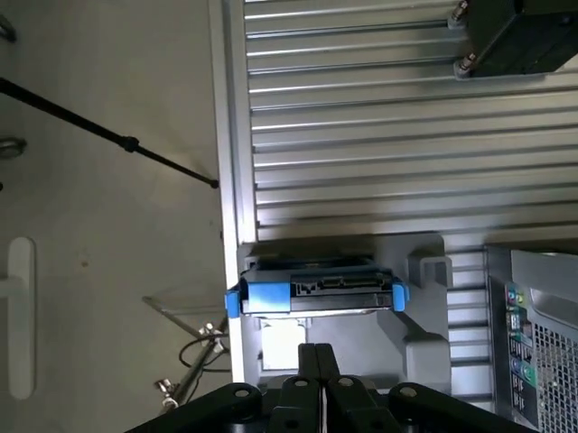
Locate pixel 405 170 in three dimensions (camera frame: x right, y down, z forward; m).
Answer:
(0.123, -0.054, 0.375)

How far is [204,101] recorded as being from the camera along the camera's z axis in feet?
4.066

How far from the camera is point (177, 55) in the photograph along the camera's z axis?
124.2cm

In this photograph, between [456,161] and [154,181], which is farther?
[154,181]

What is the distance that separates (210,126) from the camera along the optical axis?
123.9cm

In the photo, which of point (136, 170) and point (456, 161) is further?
point (136, 170)

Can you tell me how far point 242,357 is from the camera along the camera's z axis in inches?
14.81

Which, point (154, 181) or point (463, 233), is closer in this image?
point (463, 233)

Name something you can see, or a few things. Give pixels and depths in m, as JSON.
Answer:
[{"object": "grey holder", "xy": [424, 311], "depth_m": 0.369}, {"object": "slatted table", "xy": [362, 136], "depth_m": 0.376}]

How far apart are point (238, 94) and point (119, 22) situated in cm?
117.7

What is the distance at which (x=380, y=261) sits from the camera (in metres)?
0.371

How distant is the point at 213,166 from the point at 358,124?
3.047 ft

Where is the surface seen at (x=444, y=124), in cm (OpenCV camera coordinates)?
(16.5, -10.2, 37.2)

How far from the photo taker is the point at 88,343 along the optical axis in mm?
1264

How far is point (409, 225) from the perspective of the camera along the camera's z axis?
0.375m

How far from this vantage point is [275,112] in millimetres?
380

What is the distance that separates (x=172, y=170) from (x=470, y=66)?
107.5 cm

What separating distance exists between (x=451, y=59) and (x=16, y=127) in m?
1.480
